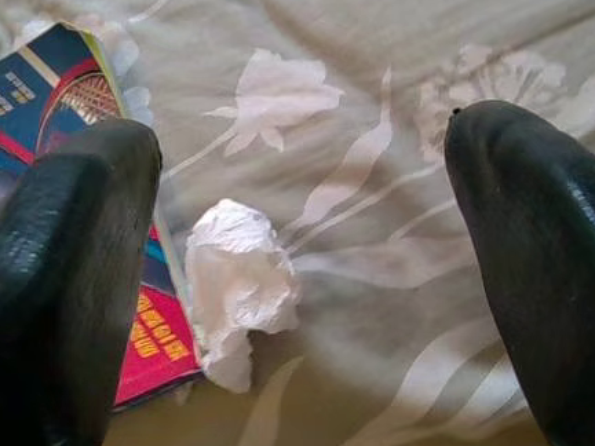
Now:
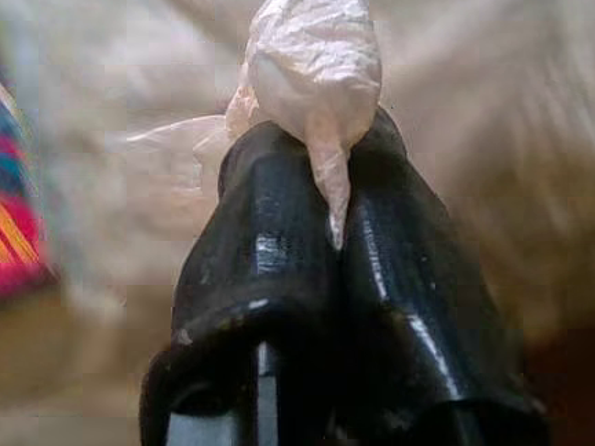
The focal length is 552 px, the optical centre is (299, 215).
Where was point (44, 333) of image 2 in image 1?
[193, 426]
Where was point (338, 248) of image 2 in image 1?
moved
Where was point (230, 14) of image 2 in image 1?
[365, 54]
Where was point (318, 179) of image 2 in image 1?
moved
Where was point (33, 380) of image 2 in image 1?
out of view
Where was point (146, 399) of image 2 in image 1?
on the gripper
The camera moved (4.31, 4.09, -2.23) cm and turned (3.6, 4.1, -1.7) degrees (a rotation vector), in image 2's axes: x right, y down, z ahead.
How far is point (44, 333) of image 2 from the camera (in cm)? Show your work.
Match in image 1: (193, 426)
Lens distortion: small
Without the rotation = (193, 426) rotated by (-3.6, -4.1, 1.7) degrees = (141, 467)
Shift in y = 467 - 333 = 134 px
Pixels from centre = 467 - 215 = 252 px
Depth = (focal length * move down - pixels from centre * move ahead) / shift = (552 * 4.09 - 252 * (-2.23)) / 134 = (2257.68 - (-561.96)) / 134 = 2819.64 / 134 = 21.0 cm
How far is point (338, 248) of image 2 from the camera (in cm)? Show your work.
Match in image 1: it moved, so can't triangulate
Depth: about 6.1 cm
